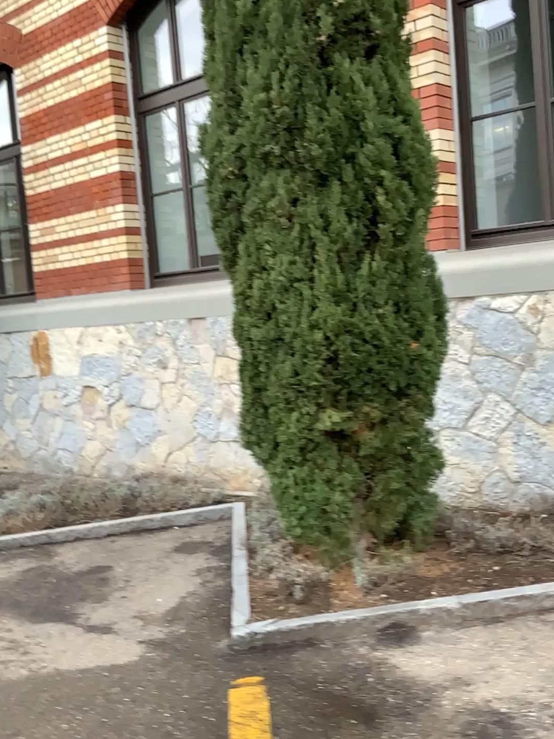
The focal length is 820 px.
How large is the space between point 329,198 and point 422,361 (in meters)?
0.92

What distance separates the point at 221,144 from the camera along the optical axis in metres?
3.85

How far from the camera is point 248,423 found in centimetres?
414

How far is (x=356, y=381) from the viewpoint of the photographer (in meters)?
3.82

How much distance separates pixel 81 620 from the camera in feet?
13.6

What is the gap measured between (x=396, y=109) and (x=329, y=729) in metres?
2.61

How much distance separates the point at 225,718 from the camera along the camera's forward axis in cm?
302

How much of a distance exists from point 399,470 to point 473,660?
40.1 inches

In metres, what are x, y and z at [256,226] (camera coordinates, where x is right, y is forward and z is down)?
(-0.10, 3.80, -0.67)

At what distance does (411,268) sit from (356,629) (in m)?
1.65

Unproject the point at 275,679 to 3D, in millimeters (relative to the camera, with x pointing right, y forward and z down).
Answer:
(-5, 3290, 1214)

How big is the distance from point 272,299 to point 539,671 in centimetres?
189

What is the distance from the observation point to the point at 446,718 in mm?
2858

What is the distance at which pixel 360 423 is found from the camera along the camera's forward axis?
3.91 m

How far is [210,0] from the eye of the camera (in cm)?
367

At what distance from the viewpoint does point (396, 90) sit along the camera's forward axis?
3755 mm

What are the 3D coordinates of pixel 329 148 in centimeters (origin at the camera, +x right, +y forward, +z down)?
(24, 364, -99)

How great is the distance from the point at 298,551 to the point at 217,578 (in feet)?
2.13
